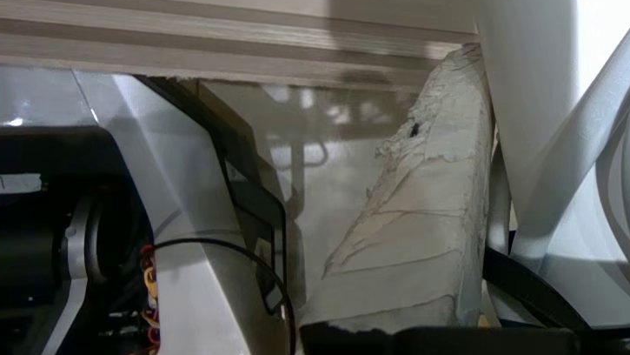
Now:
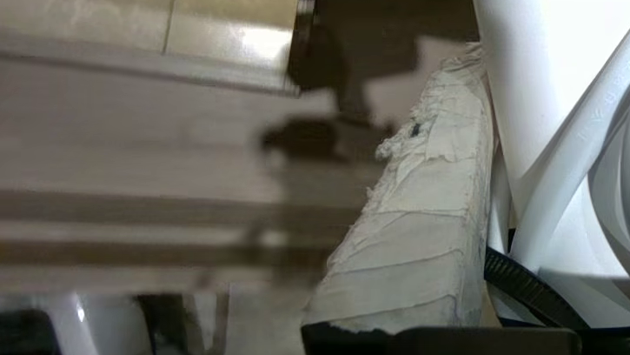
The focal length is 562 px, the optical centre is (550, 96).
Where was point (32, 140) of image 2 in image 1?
out of view
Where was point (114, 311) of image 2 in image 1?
[172, 141]
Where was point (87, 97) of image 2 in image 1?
out of view
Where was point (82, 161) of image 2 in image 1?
out of view
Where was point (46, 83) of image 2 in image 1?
out of view
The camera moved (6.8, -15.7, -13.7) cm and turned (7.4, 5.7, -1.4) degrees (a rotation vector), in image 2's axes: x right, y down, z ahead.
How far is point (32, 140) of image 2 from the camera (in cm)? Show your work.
Same point in image 1: out of view, so can't triangulate
Depth: about 63.9 cm
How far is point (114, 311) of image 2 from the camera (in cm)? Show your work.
Same point in image 1: (172, 141)
Lens distortion: too large to triangulate
Depth: about 70.7 cm
